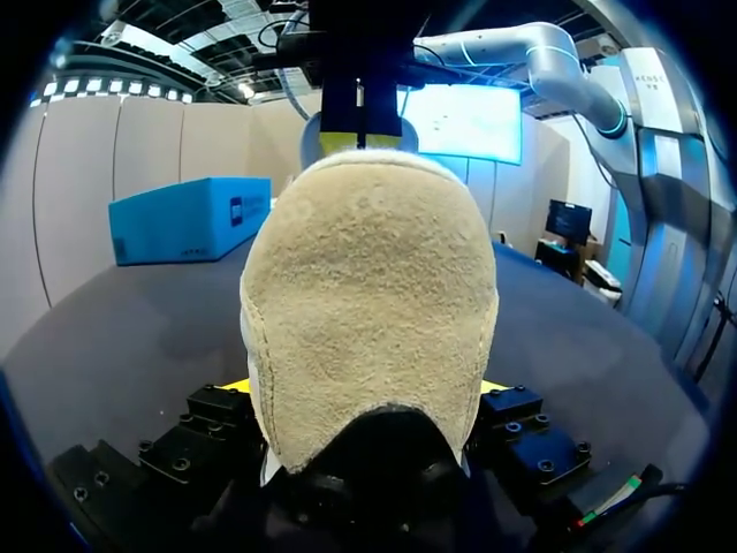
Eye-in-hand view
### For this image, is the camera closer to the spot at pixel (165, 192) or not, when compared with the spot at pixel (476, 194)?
yep

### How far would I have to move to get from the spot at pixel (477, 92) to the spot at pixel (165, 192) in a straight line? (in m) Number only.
2.05

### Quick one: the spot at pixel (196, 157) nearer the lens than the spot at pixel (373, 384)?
nope

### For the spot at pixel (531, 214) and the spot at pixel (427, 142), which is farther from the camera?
spot at pixel (531, 214)

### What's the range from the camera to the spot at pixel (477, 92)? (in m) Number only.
1.31

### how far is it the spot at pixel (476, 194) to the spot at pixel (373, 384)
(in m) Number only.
2.37

